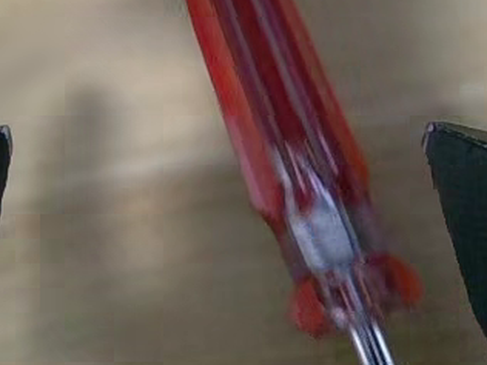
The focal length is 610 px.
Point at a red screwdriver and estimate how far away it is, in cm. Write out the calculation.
Location: (287, 139)
Endpoints: (269, 226), (369, 182)
Apparent size = √((369 − 269)² + (226 − 182)²) = 109 px
Actual size ≈ 2.1 cm
Depth = focal length × actual size ÷ apparent size = 610 × 2.1 ÷ 109 = 11.8 cm
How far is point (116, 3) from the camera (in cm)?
16.1
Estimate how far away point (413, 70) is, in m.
0.137
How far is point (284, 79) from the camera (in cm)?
12.1
